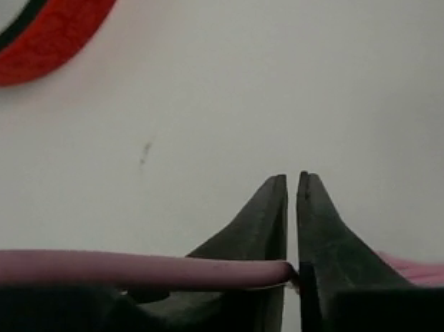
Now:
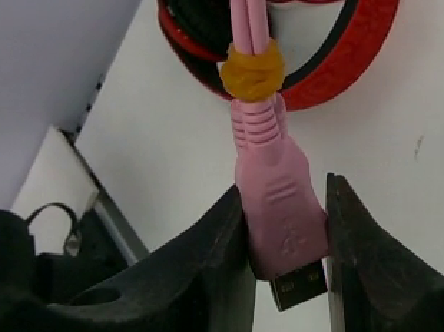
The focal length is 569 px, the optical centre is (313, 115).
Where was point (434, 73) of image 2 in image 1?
[168, 64]
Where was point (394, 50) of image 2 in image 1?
[122, 25]
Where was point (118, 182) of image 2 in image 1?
out of view
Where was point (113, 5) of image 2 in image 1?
out of view
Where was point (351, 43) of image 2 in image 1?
[59, 15]
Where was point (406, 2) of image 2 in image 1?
out of view
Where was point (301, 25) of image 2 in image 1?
out of view
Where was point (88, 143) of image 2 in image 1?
out of view
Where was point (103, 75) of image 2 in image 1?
out of view
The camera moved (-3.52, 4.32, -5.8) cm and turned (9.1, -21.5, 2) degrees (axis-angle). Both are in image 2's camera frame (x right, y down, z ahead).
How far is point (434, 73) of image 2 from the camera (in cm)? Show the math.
Match in image 1: (168, 64)
Lens distortion: small
With the camera's turn undone = (168, 64) rotated by (-9.1, 21.5, -2) degrees = (385, 157)
Disparity in y = 157 − 73 = 84 px
Pixels from centre = 157 − 115 = 42 px
Depth = (focal length × move down − pixels from centre × move ahead) / disparity = (569 × 4.32 − 42 × (-5.8)) / 84 = (2458.08 − (-243.6)) / 84 = 2701.68 / 84 = 32.2 cm
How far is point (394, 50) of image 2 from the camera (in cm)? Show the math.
Match in image 1: (122, 25)
Lens distortion: small
With the camera's turn undone = (122, 25) rotated by (-9.1, 21.5, -2) degrees = (342, 122)
Disparity in y = 122 − 50 = 72 px
Pixels from centre = 122 − 115 = 7 px
Depth = (focal length × move down − pixels from centre × move ahead) / disparity = (569 × 4.32 − 7 × (-5.8)) / 72 = (2458.08 − (-40.6)) / 72 = 2498.68 / 72 = 34.7 cm
